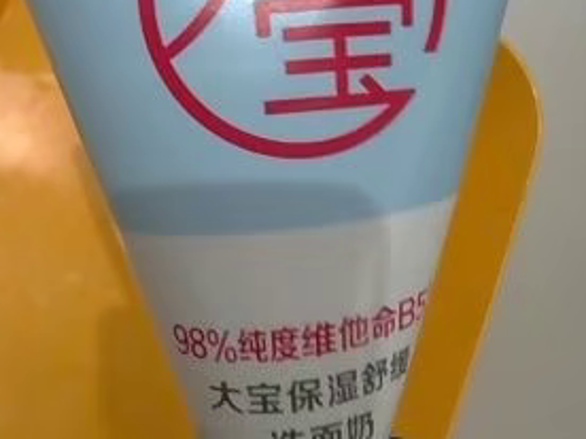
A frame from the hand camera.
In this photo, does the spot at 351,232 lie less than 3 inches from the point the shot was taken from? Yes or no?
No
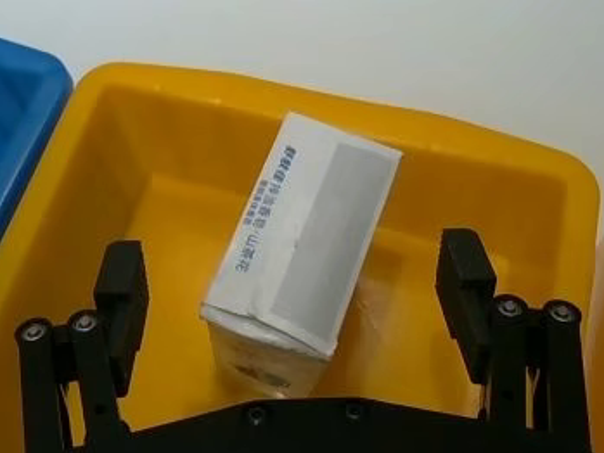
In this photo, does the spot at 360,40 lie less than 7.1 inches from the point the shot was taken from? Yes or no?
No
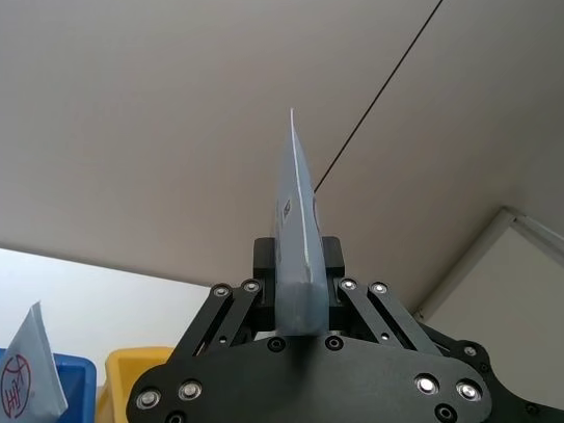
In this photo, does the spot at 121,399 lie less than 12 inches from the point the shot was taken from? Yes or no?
No
